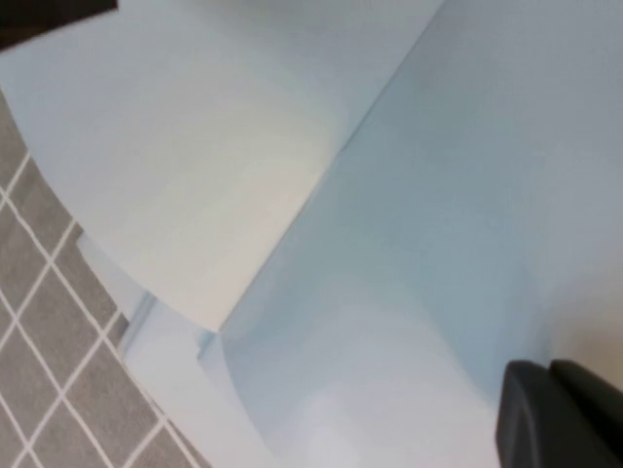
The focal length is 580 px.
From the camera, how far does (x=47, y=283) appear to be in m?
0.267

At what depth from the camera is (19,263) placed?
0.276 meters

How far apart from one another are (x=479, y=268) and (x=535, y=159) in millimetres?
31

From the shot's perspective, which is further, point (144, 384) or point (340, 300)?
point (144, 384)

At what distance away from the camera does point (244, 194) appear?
189mm

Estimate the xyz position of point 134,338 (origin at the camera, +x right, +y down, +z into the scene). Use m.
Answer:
(-0.067, 0.039, 0.235)

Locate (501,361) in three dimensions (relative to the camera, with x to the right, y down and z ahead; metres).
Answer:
(0.051, 0.031, 0.153)

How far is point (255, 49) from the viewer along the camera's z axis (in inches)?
7.29

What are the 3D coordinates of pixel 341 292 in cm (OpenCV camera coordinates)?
(1.1, 1.5, 17.5)

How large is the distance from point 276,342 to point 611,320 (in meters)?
0.096

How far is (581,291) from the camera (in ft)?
0.475

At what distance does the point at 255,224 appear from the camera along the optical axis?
0.619ft

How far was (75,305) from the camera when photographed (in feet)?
0.847

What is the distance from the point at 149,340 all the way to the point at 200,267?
49 millimetres

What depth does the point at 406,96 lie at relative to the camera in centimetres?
16.6

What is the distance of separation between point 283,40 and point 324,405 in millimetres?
113

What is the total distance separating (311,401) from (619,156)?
0.110m

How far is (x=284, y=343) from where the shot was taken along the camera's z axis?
0.612ft

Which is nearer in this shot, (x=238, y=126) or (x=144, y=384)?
(x=238, y=126)

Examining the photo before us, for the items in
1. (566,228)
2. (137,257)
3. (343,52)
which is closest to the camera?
(566,228)

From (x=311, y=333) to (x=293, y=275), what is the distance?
0.019 meters

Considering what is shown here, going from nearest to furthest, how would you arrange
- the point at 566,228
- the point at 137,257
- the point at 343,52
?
the point at 566,228, the point at 343,52, the point at 137,257

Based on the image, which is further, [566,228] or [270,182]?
[270,182]
